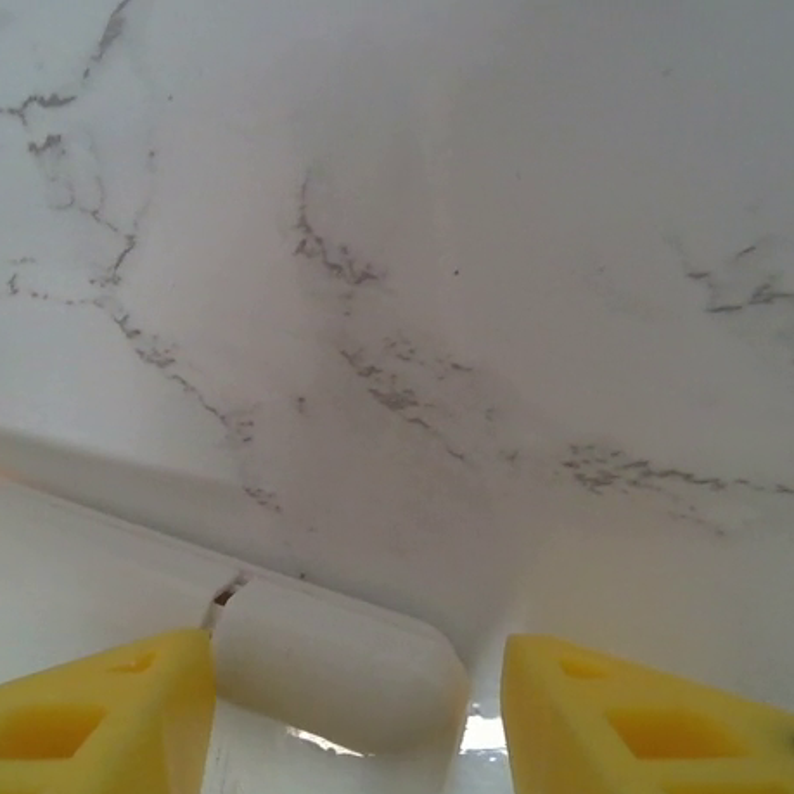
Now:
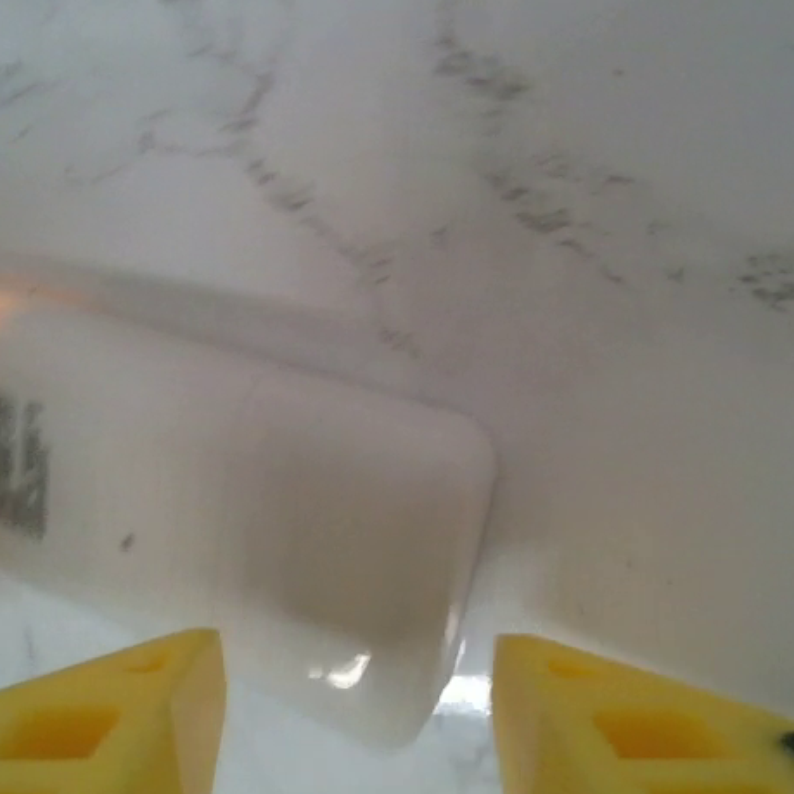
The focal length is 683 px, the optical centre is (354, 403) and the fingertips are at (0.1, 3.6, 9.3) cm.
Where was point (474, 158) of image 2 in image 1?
[331, 335]
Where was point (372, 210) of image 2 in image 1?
[238, 373]
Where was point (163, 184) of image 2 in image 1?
[30, 328]
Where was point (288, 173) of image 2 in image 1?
[156, 331]
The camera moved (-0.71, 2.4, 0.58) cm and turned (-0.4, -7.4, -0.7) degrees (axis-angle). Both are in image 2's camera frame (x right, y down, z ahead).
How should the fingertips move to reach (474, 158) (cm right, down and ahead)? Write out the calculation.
Same point in image 1: (331, 335)
Lens distortion: small
Corrected for the turn = (331, 335) rotated by (0.4, 7.4, 0.7) degrees = (420, 330)
Parallax in y = 330 − 158 = 172 px
Pixels from centre = 330 − 403 = -73 px
Depth = (focal length × move down − pixels from centre × move ahead) ÷ parallax = (683 × 2.4 − (-73) × 0.58) ÷ 172 = (1639.2 − (-42.34)) ÷ 172 = 1681.54 ÷ 172 = 9.8 cm
Right of the camera = (x − centre x) × depth ÷ focal length = (474 − 354) × 9.8 ÷ 683 = 1.7 cm
Down from the camera = (y − centre y) × depth ÷ focal length = (158 − 403) × 9.8 ÷ 683 = -3.5 cm
From the fingertips = (right, down, depth) − fingertips = (1.7, -3.5, 9.8) − (0.1, 3.6, 9.3) = (1.6, -7.1, 0.5) cm
Between the fingers? no
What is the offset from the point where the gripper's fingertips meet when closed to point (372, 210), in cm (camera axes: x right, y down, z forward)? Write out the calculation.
Same point in image 1: (238, 373)
Lens distortion: small
Corrected for the turn = (238, 373) rotated by (0.4, 7.4, 0.7) degrees = (328, 368)
Parallax in y = 368 − 210 = 158 px
Pixels from centre = 368 − 403 = -35 px
Depth = (focal length × move down − pixels from centre × move ahead) ÷ parallax = (683 × 2.4 − (-35) × 0.58) ÷ 158 = (1639.2 − (-20.3)) ÷ 158 = 1659.5 ÷ 158 = 10.5 cm
Right of the camera = (x − centre x) × depth ÷ focal length = (372 − 354) × 10.5 ÷ 683 = 0.3 cm
Down from the camera = (y − centre y) × depth ÷ focal length = (210 − 403) × 10.5 ÷ 683 = -3.0 cm
From the fingertips = (right, down, depth) − fingertips = (0.3, -3.0, 10.5) − (0.1, 3.6, 9.3) = (0.2, -6.6, 1.2) cm
Between the fingers? no
